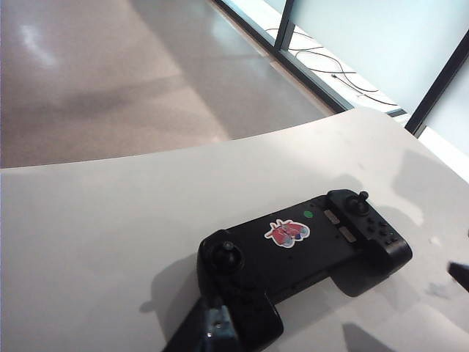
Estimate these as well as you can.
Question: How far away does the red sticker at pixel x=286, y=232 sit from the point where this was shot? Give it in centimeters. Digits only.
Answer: 35.1

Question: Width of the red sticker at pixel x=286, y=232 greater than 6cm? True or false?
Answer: False.

